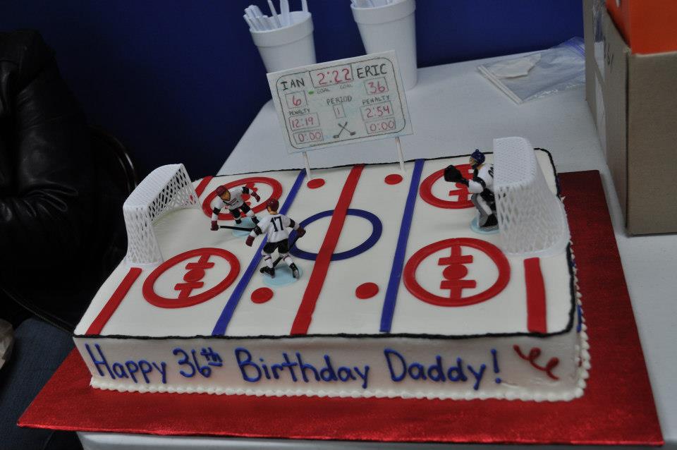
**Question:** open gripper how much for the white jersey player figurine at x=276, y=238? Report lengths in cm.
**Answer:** 5.4 centimetres or so.

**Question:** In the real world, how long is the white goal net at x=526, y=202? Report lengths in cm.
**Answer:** Somewhere around 10.5 centimetres.

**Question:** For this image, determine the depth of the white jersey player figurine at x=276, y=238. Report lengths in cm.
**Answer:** The depth is 90.1 centimetres.

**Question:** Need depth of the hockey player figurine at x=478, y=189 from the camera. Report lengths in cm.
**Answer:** I'd say 89.6 centimetres.

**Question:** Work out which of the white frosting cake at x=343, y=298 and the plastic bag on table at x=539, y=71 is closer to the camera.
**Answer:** That would be the white frosting cake.

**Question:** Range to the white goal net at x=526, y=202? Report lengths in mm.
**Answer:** 846 millimetres.

